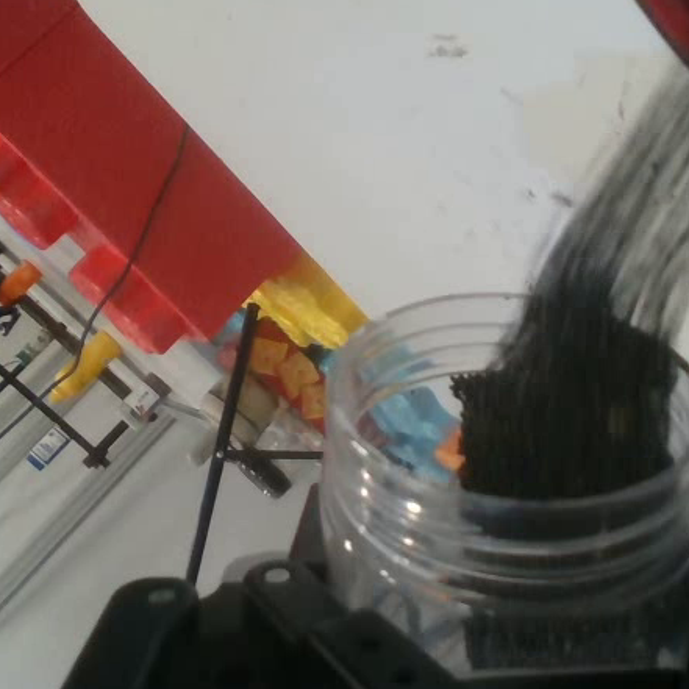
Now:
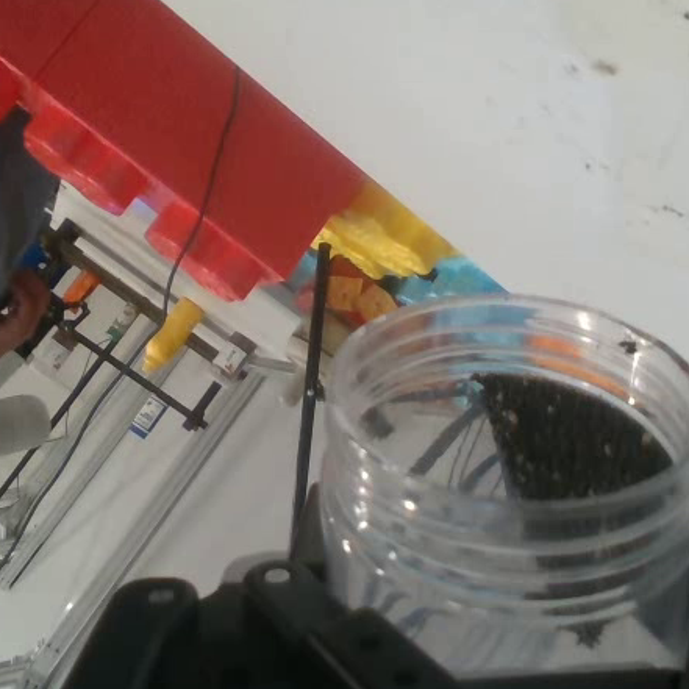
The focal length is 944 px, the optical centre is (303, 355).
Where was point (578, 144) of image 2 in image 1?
[524, 265]
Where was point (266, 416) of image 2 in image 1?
[172, 460]
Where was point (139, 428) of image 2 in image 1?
[37, 459]
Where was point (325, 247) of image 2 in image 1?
[254, 308]
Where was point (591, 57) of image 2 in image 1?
[550, 187]
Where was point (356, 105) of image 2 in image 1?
[304, 185]
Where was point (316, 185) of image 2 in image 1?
[252, 248]
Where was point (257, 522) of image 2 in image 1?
[147, 570]
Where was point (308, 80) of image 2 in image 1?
[258, 152]
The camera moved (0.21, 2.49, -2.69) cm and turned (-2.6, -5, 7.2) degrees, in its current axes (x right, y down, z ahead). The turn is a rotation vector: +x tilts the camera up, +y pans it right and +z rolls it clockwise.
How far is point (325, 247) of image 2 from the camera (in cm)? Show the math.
Match in image 1: (254, 308)
Lens distortion: small
Corrected for the turn = (254, 308) rotated by (2.6, 5, -7.2) degrees = (328, 266)
Parallax in y = 266 - 247 = 19 px
Pixels from centre = 266 - 355 = -89 px
Depth = (focal length * move down - pixels from centre * move ahead) / parallax = (944 * 2.49 - (-89) * (-2.69)) / 19 = (2350.56 - 239.41) / 19 = 2111.15 / 19 = 111.1 cm
